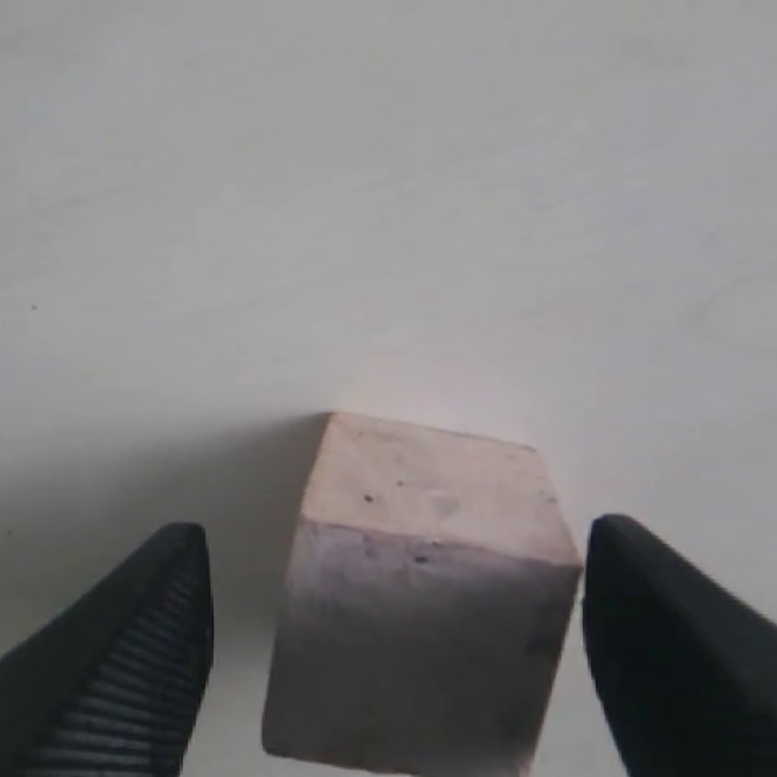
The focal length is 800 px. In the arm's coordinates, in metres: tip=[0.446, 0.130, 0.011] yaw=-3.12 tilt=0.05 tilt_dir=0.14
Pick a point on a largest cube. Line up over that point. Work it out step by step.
Largest cube: pixel (434, 573)
Spot straight below the gripper: (398, 586)
Offset right in the picture ≈ 0.005 m
Offset up in the picture ≈ 0.011 m
Picture right, in the arm's axes = (cos(yaw), sin(yaw)) = (cos(-3.12), sin(-3.12)) = (-1.000, -0.022)
Picture up, in the arm's axes = (-sin(yaw), cos(yaw)) = (0.022, -1.000)
Move = offset right × picture right + offset up × picture up = 0.005 × (-1.000, -0.022) + 0.011 × (0.022, -1.000) = (-0.005, -0.011) m
Goal = tip + move = (0.446, 0.130) + (-0.005, -0.011) = (0.441, 0.119) m
Distance to move = √((-0.005)² + (-0.011)²) = 0.012 m
Already lined up (within 0.02 m)? 0.012 < 0.02, so yes
